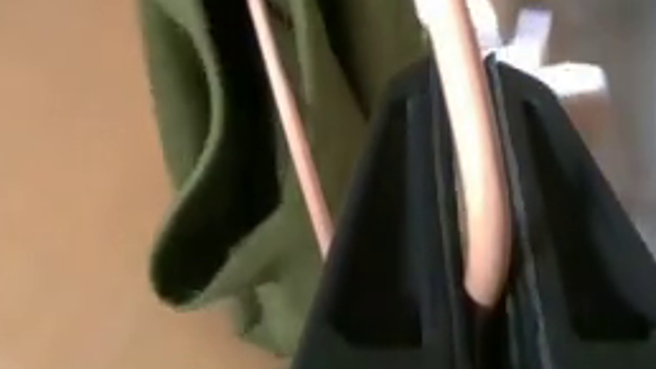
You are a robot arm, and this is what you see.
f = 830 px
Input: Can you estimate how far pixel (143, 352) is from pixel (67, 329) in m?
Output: 0.1 m.
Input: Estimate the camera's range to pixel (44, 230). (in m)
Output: 1.2 m.
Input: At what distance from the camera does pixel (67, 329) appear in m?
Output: 1.2 m.
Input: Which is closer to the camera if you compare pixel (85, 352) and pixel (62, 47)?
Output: Pixel (85, 352).
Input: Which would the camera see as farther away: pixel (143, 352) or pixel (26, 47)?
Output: Pixel (26, 47).
